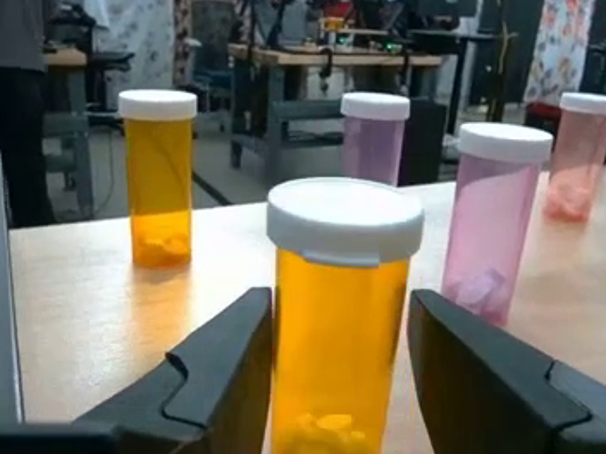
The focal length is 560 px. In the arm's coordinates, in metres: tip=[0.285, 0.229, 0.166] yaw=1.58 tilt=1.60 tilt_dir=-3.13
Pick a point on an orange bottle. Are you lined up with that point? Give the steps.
Orange bottle: pixel (345, 334)
Spot straight below the gripper: (351, 316)
Offset right in the picture ≈ -0.001 m
Offset up in the picture ≈ -0.009 m
Picture right, in the arm's axes = (cos(yaw), sin(yaw)) = (cos(1.58), sin(1.58)) = (-0.009, 1.000)
Picture up, in the arm's axes = (-sin(yaw), cos(yaw)) = (-1.000, -0.009)
Move = offset right × picture right + offset up × picture up = -0.001 × (-0.009, 1.000) + (-0.009) × (-1.000, -0.009) = (0.009, -0.001) m
New position = tip + move = (0.285, 0.229) + (0.009, -0.001) = (0.294, 0.228) m
Distance to move = √(0.009² + (-0.001)²) = 0.009 m
Lined up (within 0.02 m)? 0.009 < 0.02, so yes
